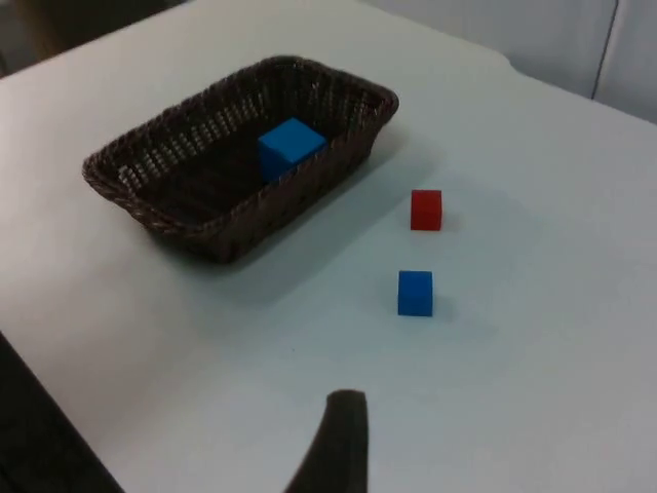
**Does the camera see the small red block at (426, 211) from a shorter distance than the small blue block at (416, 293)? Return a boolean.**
False

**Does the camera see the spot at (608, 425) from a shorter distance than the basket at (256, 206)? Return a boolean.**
True

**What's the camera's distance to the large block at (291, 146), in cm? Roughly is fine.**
The large block at (291, 146) sits about 61 centimeters away.

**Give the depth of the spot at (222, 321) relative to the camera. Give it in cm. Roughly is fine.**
Close to 53 centimeters.

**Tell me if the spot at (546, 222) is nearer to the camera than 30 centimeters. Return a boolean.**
False

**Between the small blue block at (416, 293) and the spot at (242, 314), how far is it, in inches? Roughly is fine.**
It comes to 6 inches.

